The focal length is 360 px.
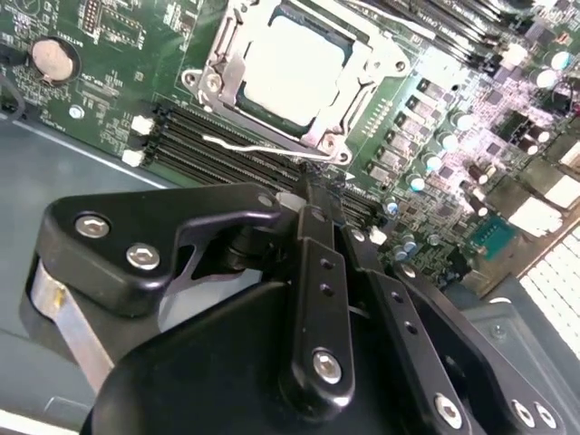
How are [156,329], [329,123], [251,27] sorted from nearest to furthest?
[156,329], [251,27], [329,123]

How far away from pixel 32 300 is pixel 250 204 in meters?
0.058

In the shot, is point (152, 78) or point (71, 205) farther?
point (152, 78)

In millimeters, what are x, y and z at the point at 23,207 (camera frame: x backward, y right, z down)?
(-156, -117, -4)

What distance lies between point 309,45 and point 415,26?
52mm

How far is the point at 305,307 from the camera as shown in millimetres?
74

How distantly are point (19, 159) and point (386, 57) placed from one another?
0.190 meters

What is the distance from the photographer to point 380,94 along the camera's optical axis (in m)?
0.189

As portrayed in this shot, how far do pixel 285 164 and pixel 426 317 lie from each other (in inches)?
5.07

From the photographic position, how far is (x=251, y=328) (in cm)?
7.2

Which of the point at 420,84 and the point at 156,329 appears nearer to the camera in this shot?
the point at 156,329

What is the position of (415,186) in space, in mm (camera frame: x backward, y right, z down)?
(-206, 73, -17)

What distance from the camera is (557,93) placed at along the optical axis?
182 millimetres

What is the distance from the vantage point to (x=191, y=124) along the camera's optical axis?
200 millimetres

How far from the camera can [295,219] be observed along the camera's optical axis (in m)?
0.121

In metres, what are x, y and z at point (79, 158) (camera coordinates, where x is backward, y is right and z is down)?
(-0.201, -0.118, -0.032)

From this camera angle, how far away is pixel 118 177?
8.04 inches

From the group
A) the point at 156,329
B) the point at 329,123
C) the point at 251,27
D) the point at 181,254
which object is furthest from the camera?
the point at 329,123

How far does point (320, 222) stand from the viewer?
0.118 m

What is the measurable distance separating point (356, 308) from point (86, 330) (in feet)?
0.201

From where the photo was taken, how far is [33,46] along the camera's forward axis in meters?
0.180

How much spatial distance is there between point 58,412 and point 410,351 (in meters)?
0.094

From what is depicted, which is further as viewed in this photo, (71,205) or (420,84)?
(420,84)
